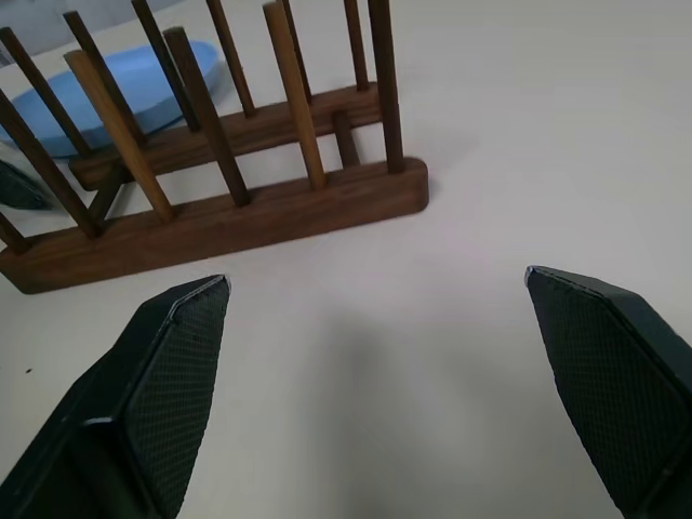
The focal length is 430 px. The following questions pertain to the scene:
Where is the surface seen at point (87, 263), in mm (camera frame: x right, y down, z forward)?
(-126, 1, 209)

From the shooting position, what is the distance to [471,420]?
129mm

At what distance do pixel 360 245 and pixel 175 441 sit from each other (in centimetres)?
14.3

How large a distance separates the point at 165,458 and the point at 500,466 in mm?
89

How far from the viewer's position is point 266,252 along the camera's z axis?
0.214 meters

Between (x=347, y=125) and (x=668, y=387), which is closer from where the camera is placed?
(x=668, y=387)

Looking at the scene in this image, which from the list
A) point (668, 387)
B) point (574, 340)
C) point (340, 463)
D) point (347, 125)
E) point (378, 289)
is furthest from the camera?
point (347, 125)

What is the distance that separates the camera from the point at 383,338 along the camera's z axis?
159mm

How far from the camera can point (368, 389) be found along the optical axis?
14.6 cm

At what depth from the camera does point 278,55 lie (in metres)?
0.161

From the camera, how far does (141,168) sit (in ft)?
0.597

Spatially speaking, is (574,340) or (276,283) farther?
(276,283)

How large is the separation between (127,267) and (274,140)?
12.8 cm

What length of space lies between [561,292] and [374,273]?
0.346 feet

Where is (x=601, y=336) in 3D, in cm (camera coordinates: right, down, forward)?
(4.5, 1.3, 7.3)

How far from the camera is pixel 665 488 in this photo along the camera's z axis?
6.1 cm

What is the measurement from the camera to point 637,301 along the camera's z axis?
0.073 m

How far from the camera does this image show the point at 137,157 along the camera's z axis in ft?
0.588

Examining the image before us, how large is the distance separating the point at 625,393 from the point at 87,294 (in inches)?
9.16

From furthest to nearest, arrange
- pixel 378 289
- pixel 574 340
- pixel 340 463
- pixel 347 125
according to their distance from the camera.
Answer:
1. pixel 347 125
2. pixel 378 289
3. pixel 340 463
4. pixel 574 340

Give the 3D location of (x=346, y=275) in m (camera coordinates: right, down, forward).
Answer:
(0.003, 0.007, 0.191)

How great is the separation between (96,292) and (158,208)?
6.2 centimetres

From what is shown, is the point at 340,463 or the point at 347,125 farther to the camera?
the point at 347,125
